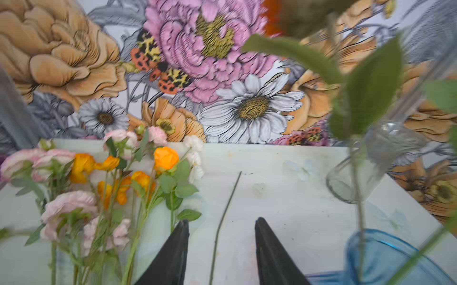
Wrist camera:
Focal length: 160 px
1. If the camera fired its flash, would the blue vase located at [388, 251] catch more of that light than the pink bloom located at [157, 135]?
yes
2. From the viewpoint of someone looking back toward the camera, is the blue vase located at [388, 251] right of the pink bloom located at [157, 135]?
no
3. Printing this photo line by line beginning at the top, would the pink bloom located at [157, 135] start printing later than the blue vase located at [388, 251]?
no
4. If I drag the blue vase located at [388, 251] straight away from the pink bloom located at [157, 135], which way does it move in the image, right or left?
right
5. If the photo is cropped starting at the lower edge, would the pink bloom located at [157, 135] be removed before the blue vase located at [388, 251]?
no
